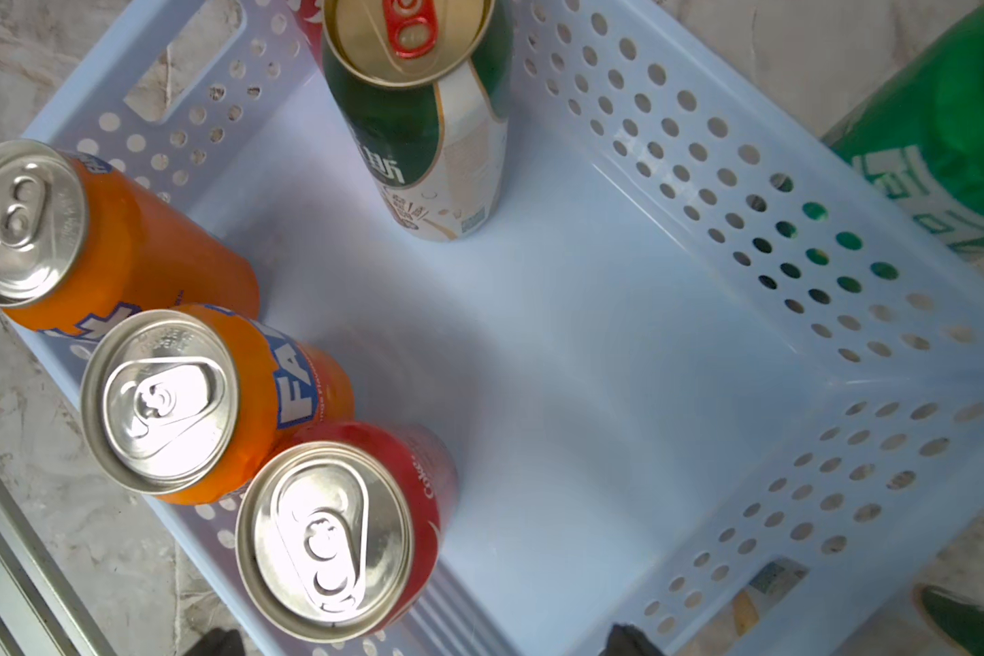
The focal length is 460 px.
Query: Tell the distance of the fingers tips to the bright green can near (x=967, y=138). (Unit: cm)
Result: ~19.2 centimetres
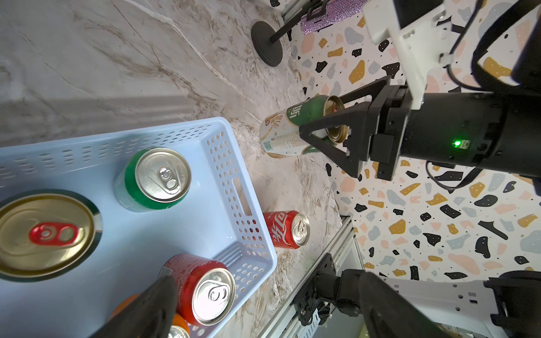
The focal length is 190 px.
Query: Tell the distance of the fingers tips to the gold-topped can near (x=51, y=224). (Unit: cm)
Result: ~16.4 centimetres
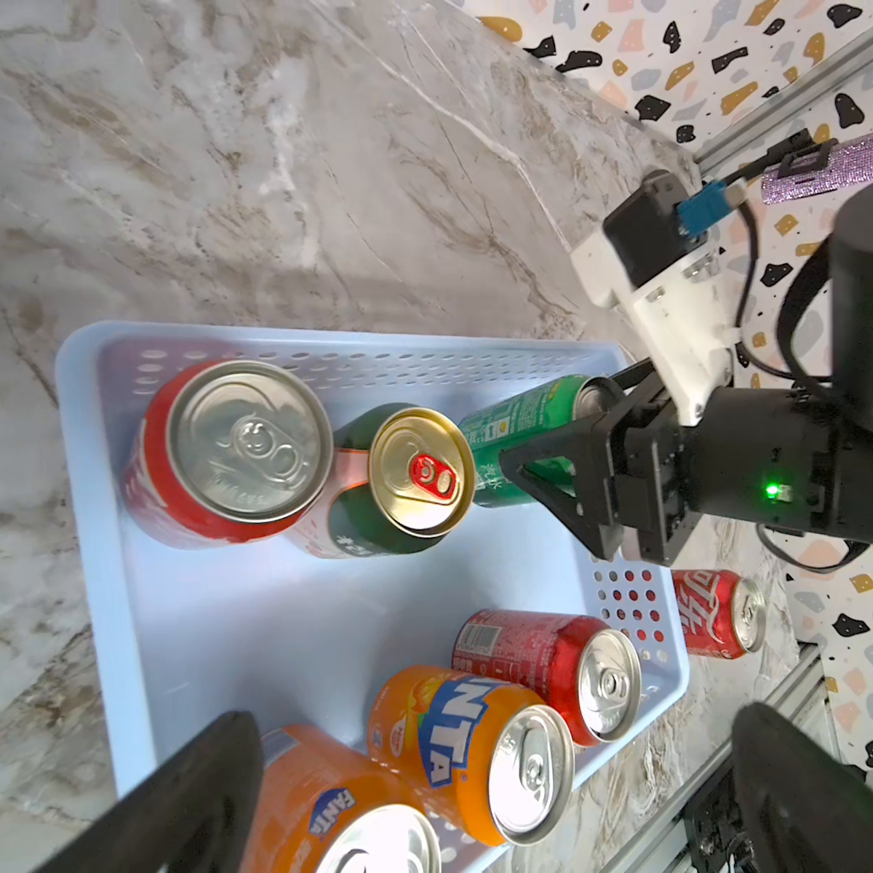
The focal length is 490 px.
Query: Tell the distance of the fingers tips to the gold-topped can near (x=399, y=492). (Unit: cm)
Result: ~12.2 centimetres
